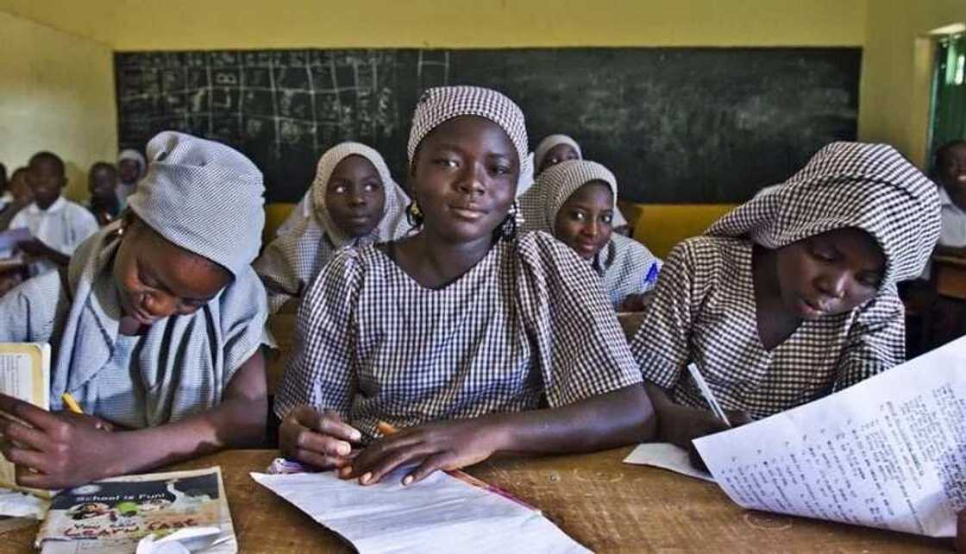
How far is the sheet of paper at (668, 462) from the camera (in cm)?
127.4
